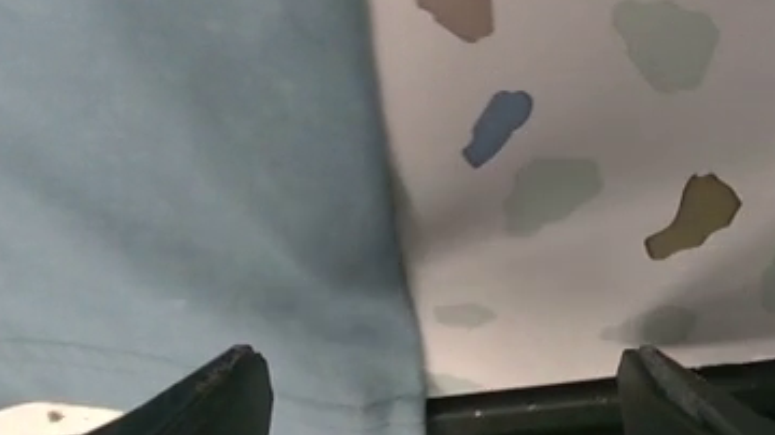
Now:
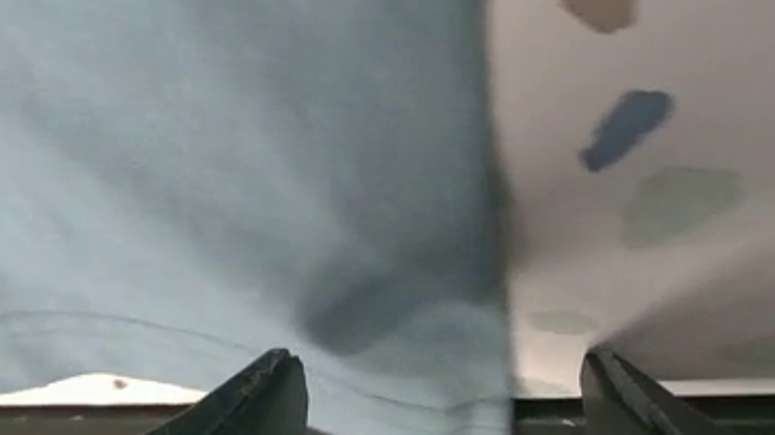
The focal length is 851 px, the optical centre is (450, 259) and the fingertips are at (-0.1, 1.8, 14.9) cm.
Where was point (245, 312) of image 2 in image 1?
[173, 326]
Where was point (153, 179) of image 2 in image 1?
[87, 197]
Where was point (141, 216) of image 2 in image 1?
[75, 235]
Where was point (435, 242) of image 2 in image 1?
[343, 243]
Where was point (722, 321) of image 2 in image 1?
[602, 303]
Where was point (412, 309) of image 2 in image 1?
[326, 310]
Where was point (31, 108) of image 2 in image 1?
out of view
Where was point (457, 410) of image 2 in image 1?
[374, 407]
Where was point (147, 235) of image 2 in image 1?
[82, 254]
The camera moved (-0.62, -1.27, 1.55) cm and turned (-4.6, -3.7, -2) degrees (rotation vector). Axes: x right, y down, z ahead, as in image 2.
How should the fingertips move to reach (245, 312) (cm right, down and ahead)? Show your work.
Match in image 1: (173, 326)
Lens distortion: small
Without the rotation = (173, 326) rotated by (4.6, 3.7, 2) degrees = (232, 248)
Disparity in y = 248 - 312 = -64 px
Pixels from centre = 248 - 259 = -11 px
Depth = (focal length * move down - pixels from centre * move ahead) / disparity = (851 * (-1.27) - (-11) * 1.55) / (-64) = (-1080.77 - (-17.05)) / (-64) = -1063.72 / (-64) = 16.6 cm
Right of the camera = (x - centre x) * depth / focal length = (245 - 450) * 16.6 / 851 = -4.0 cm
Down from the camera = (y - centre y) * depth / focal length = (312 - 259) * 16.6 / 851 = 1.0 cm
Offset = (right, down, depth) - fingertips = (-4.0, 1.0, 16.6) - (-0.1, 1.8, 14.9) = (-3.9, -0.8, 1.7) cm
Would closing now pinch that exact spot? no
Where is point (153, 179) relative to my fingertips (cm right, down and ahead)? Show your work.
Match in image 1: (87, 197)
Lens distortion: small
Without the rotation = (87, 197) rotated by (4.6, 3.7, 2) degrees = (151, 119)
Disparity in y = 119 - 179 = -60 px
Pixels from centre = 119 - 259 = -140 px
Depth = (focal length * move down - pixels from centre * move ahead) / disparity = (851 * (-1.27) - (-140) * 1.55) / (-60) = (-1080.77 - (-217)) / (-60) = -863.77 / (-60) = 14.4 cm
Right of the camera = (x - centre x) * depth / focal length = (153 - 450) * 14.4 / 851 = -5.0 cm
Down from the camera = (y - centre y) * depth / focal length = (179 - 259) * 14.4 / 851 = -1.4 cm
Offset = (right, down, depth) - fingertips = (-5.0, -1.4, 14.4) - (-0.1, 1.8, 14.9) = (-4.9, -3.2, -0.5) cm
Would closing now pinch that exact spot? no
